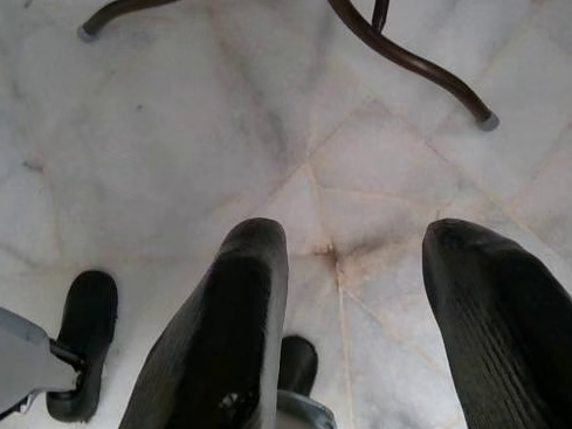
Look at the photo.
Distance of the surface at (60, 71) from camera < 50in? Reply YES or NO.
YES
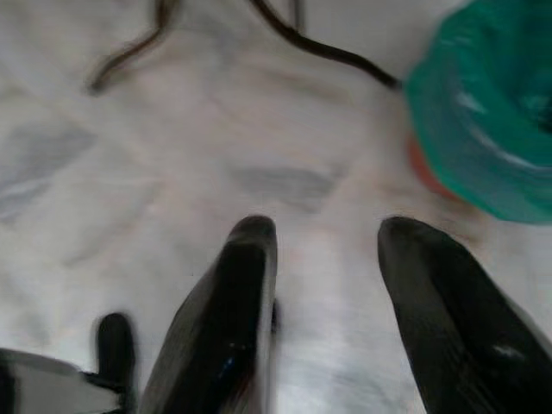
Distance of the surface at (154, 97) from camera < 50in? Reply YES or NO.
YES
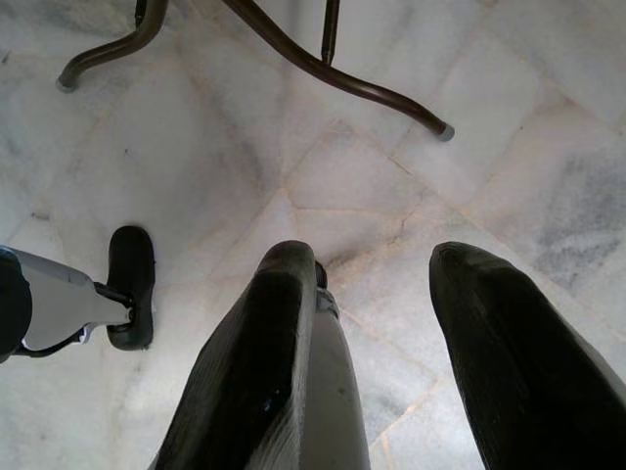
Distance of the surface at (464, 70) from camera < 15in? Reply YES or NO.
NO
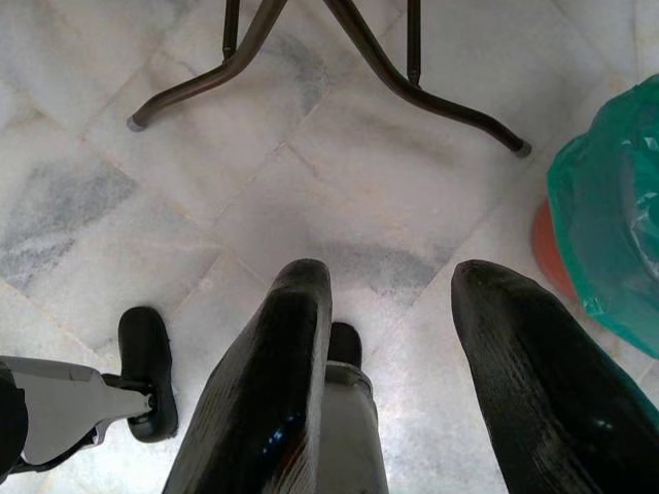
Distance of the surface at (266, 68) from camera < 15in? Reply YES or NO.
NO
